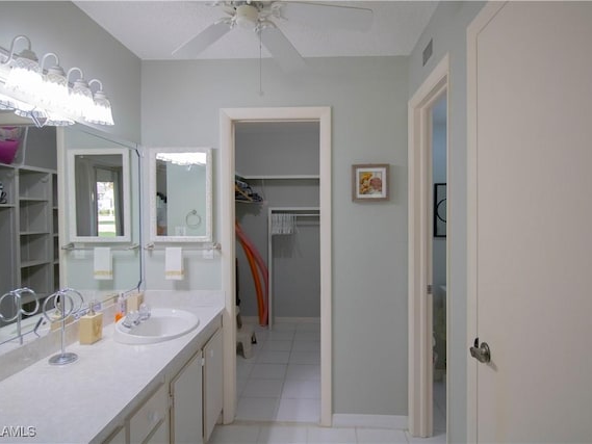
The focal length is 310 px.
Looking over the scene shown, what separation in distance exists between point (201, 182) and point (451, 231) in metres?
1.63

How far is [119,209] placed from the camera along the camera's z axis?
2068 millimetres

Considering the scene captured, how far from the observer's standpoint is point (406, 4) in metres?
1.65

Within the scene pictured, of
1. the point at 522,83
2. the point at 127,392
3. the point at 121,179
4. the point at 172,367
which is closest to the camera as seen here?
the point at 522,83

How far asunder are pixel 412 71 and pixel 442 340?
226cm

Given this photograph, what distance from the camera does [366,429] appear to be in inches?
86.2

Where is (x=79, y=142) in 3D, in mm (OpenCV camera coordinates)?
(-1174, -429, 1708)

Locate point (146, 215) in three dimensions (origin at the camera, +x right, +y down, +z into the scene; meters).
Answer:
(-1.08, -0.05, 2.28)

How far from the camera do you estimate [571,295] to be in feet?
2.60

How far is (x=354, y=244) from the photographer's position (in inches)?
87.3

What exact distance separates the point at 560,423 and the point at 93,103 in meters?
2.32

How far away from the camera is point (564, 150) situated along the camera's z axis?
80cm

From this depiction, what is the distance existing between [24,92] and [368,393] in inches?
103

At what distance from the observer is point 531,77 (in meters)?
0.91

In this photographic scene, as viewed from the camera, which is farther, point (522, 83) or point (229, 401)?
point (229, 401)

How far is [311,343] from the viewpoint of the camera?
3.65 meters

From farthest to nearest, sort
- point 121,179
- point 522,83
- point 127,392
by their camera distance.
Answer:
point 121,179 > point 127,392 > point 522,83

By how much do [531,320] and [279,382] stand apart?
237cm

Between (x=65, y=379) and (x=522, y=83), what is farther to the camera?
(x=65, y=379)

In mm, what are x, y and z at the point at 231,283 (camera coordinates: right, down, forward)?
(-465, 441, 2266)

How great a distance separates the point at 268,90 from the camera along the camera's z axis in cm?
221

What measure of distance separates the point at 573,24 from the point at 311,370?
9.84 ft

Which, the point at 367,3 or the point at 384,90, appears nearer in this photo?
the point at 367,3
